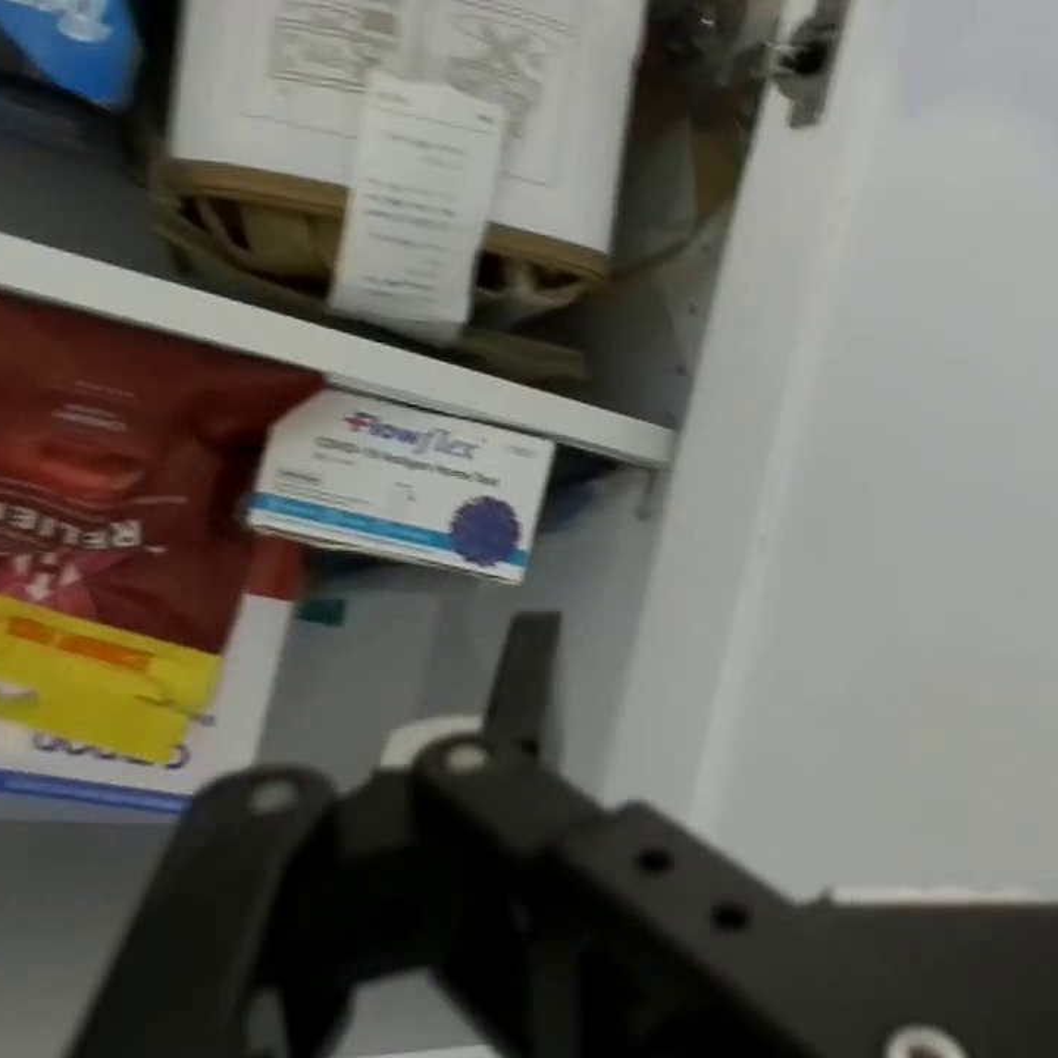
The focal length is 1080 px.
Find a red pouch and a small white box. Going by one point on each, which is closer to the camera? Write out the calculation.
Red pouch: pixel (60, 476), depth ~ 39.7 cm
Small white box: pixel (404, 487), depth ~ 44.7 cm
Compare the depths: 39.7 < 44.7
Closer: red pouch
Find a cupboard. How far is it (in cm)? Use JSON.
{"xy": [597, 617], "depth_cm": 51.8}
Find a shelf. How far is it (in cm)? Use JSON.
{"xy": [182, 312], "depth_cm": 37.6}
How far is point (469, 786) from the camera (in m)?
0.11
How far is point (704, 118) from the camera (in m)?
0.50
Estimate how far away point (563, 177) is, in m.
0.44
